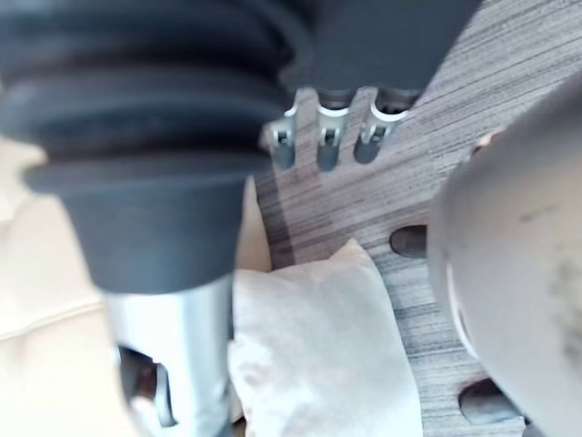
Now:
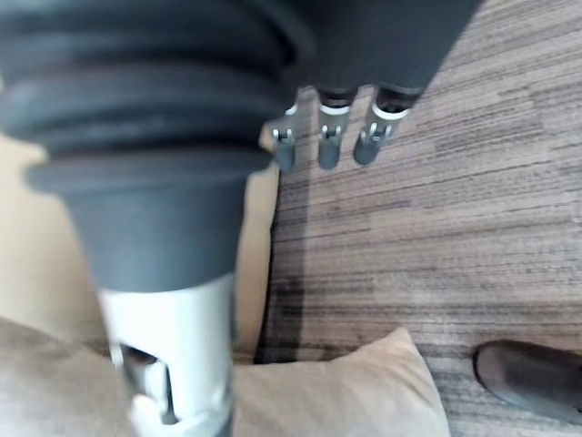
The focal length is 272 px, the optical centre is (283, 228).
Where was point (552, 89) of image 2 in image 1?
hidden
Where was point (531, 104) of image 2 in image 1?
hidden
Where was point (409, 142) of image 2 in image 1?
hidden
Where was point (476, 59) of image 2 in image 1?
hidden
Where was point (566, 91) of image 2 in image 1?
hidden
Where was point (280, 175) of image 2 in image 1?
hidden
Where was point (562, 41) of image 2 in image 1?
hidden
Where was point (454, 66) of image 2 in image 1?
hidden
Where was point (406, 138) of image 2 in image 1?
hidden
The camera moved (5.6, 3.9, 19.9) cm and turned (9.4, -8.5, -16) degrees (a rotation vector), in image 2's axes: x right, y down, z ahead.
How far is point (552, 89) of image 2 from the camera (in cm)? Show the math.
Match in image 1: hidden, so can't triangulate
Depth by eye ≈ 35.9 cm
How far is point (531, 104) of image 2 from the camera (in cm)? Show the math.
Match in image 1: hidden, so can't triangulate
Depth by eye ≈ 36.3 cm
